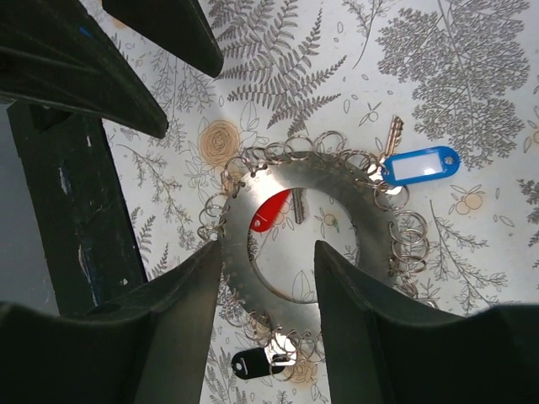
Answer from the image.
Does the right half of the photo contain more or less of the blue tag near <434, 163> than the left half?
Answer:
more
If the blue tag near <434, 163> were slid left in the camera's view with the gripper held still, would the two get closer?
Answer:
yes
